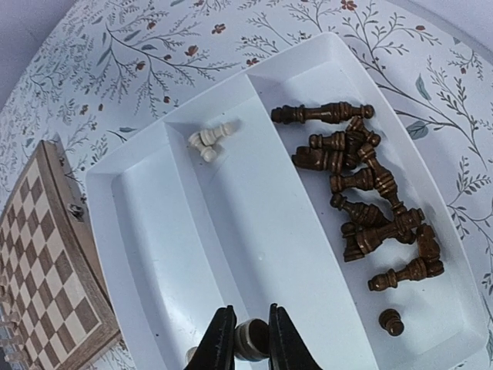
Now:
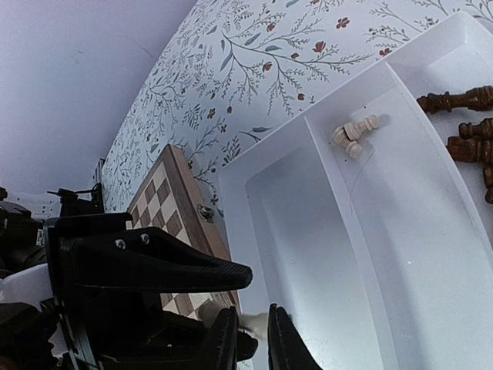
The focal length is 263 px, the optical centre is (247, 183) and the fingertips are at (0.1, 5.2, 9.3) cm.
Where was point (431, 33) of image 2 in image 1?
[296, 50]
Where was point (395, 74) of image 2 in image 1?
[252, 86]
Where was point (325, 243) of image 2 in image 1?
[182, 241]
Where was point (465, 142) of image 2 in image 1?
[314, 152]
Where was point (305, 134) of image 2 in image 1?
[164, 138]
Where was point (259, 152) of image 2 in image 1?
[124, 153]
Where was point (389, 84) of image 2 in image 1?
[248, 94]
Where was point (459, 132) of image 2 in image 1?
[309, 143]
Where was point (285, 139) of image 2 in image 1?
[147, 141]
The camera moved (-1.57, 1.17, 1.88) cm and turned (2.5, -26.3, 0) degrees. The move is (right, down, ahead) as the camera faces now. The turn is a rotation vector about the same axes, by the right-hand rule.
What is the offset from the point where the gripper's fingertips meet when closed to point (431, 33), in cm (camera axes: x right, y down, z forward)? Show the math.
Match in image 1: (296, 50)
Lens distortion: too large to triangulate
Estimated depth ≈ 13.9 cm
Right of the camera ≈ 13.6 cm
Down from the camera ≈ -11.1 cm
From the fingertips = (right, down, depth) - fingertips = (13.6, -11.1, 13.9) - (0.1, 5.2, 9.3) = (13.5, -16.3, 4.6) cm
Between the fingers? no
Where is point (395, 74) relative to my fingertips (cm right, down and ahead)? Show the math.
Match in image 1: (252, 86)
Lens distortion: too large to triangulate
Estimated depth ≈ 15.6 cm
Right of the camera ≈ 10.5 cm
Down from the camera ≈ -7.7 cm
From the fingertips = (right, down, depth) - fingertips = (10.5, -7.7, 15.6) - (0.1, 5.2, 9.3) = (10.4, -12.9, 6.3) cm
Between the fingers? no
